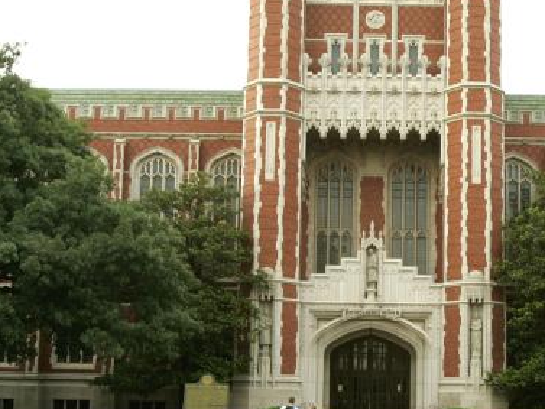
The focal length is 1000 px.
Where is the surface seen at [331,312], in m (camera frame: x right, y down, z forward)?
(2.09, 3.82, 34.99)

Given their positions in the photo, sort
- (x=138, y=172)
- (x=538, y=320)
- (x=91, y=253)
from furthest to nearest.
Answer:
1. (x=138, y=172)
2. (x=538, y=320)
3. (x=91, y=253)

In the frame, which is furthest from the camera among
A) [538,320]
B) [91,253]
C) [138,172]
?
[138,172]

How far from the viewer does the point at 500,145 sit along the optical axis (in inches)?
1393

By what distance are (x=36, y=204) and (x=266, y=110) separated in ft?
40.6

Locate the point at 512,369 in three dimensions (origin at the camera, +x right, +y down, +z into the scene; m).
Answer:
(8.04, 5.52, 32.59)

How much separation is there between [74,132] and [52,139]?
1.25m

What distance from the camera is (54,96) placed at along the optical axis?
42.2 metres

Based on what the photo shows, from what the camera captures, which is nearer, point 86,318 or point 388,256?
point 86,318

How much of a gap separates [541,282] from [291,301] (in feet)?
28.4

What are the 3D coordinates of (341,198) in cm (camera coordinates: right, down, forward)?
(271, -22, 3884)

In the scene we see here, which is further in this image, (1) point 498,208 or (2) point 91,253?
(1) point 498,208

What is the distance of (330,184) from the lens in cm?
3893

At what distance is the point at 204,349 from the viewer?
33674 mm

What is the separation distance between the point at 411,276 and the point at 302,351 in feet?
15.2

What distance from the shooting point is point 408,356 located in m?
36.2

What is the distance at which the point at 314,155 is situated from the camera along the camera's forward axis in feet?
128

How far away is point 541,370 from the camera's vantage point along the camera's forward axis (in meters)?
32.0

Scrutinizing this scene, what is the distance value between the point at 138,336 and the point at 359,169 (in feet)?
49.7

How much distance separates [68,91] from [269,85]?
34.2ft

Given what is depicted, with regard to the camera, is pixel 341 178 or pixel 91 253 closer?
pixel 91 253

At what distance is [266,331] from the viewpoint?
34.3 m

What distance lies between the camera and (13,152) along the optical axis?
26.3 meters
